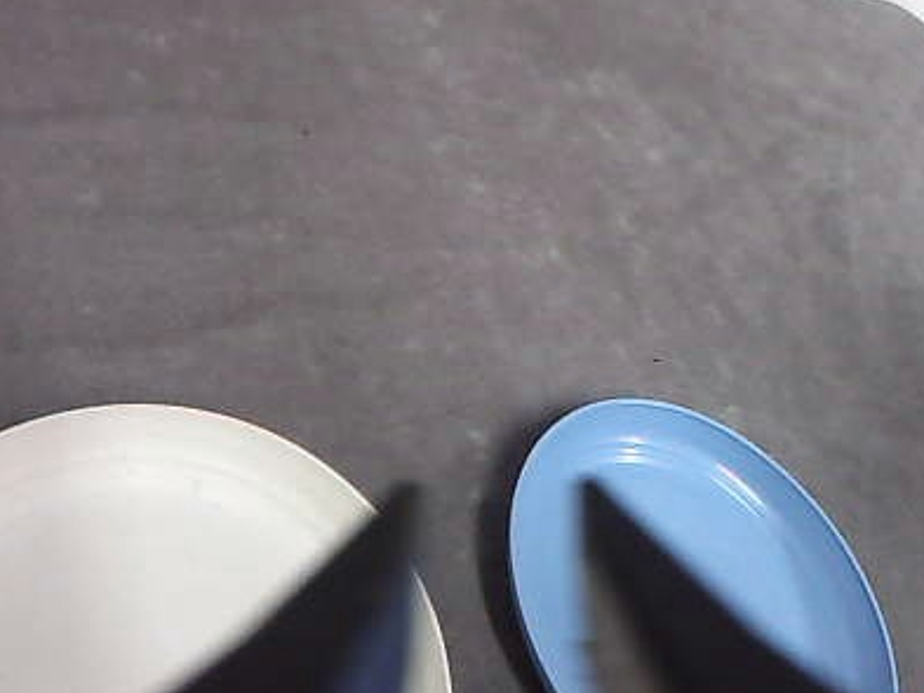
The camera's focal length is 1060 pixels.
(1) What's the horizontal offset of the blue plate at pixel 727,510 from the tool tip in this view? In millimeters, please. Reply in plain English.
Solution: Seen from the wrist camera, the blue plate at pixel 727,510 is offset from the fingertips by 110 millimeters to the right.
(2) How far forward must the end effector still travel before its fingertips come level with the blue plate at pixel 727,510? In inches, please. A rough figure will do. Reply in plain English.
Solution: The blue plate at pixel 727,510 lies ahead of the gripper tips, along the gripper axis, by 14 inches.
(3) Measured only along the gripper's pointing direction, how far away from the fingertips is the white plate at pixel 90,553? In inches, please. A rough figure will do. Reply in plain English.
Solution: The gripper's remaining advance to be level with the white plate at pixel 90,553 is 8 inches.
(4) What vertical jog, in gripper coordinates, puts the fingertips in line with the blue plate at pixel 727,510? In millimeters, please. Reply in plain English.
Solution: In the gripper's own frame, the vertical correction needed to align with the blue plate at pixel 727,510 is 233 millimeters down.
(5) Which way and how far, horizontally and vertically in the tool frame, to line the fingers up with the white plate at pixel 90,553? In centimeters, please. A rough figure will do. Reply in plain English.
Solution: The in-plane displacement from the gripper axis to the white plate at pixel 90,553 amounts to 15 centimeters to the left and 16 centimeters down.
